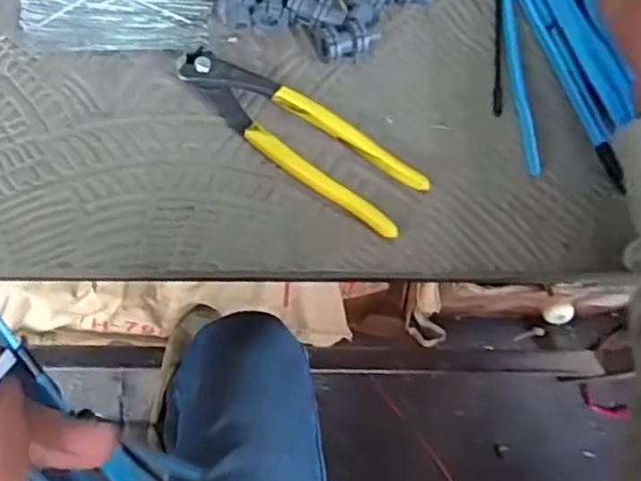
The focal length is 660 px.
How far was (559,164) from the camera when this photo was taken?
453 millimetres

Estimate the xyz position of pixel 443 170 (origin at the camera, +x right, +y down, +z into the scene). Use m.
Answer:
(0.071, -0.044, 0.435)

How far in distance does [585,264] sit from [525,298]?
633 mm

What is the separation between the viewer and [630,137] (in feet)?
1.28

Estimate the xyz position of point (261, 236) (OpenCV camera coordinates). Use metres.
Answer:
(-0.037, -0.003, 0.390)

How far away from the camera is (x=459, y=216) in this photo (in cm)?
42.8

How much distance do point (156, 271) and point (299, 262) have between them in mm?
83

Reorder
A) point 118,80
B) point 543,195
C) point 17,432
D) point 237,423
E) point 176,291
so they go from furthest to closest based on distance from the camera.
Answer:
1. point 176,291
2. point 237,423
3. point 543,195
4. point 118,80
5. point 17,432

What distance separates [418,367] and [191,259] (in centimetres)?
73.6

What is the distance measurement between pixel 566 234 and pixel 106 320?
2.308 feet

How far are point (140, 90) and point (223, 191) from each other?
0.09 meters

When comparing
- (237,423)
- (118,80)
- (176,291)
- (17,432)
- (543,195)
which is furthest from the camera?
(176,291)

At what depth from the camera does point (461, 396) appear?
116.2 centimetres

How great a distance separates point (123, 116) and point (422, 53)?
20.3 cm

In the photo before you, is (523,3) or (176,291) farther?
(176,291)

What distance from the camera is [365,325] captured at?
111.7 cm

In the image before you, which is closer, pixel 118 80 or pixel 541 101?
pixel 118 80

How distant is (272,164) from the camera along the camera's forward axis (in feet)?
1.34

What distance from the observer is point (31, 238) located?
35.7 cm

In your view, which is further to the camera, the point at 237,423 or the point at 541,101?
the point at 237,423

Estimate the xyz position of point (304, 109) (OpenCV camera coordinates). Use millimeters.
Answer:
(-12, -81, 409)

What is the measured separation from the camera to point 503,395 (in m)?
1.15

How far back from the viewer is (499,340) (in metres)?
1.21
